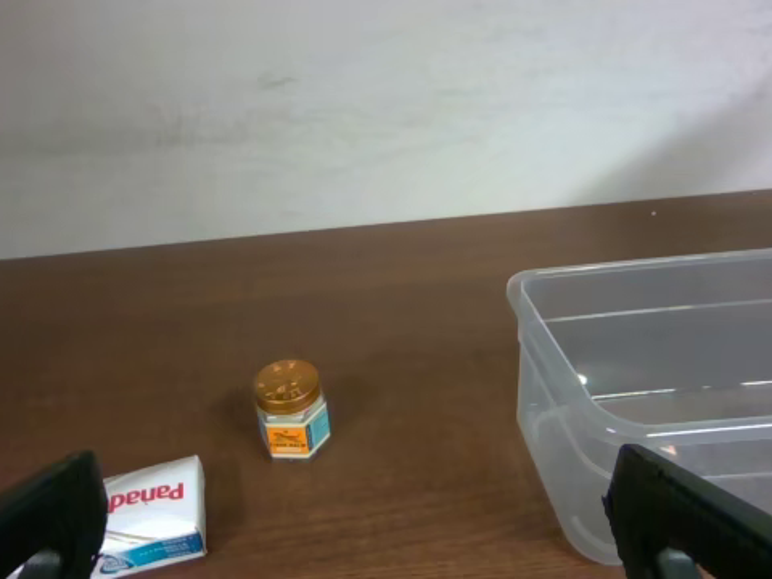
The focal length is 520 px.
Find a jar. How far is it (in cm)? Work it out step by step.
Position in the image: (287, 386)
Edges: (283, 360), (300, 458)
Size in the image = √((300 - 283)² + (458 - 360)²) = 99 px
Real size ≈ 5.9 cm
Distance from the camera = focal length · real size / size in the image = 520 · 5.9 / 99 = 31.0 cm
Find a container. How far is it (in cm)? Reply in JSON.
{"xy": [698, 356], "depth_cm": 32.6}
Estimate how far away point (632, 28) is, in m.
0.545
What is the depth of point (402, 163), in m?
0.594
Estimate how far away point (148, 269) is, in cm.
56.3
